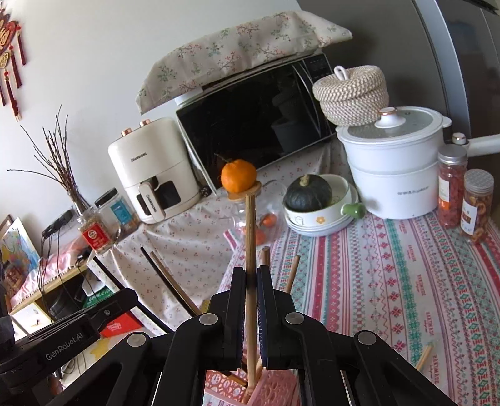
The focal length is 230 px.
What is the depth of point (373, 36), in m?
0.48
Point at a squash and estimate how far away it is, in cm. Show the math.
Pixel: (309, 193)
Opposite edges: (286, 193), (332, 193)
Size in the image = 332 - 286 = 46 px
True size: about 9.9 cm
Distance = focal length * true size / size in the image = 230 * 9.9 / 46 = 49.5 cm
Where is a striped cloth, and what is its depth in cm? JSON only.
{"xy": [407, 281], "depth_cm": 29.6}
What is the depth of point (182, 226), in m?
0.69
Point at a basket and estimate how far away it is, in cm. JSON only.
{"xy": [351, 96], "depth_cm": 37.2}
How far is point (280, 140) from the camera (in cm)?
62.2
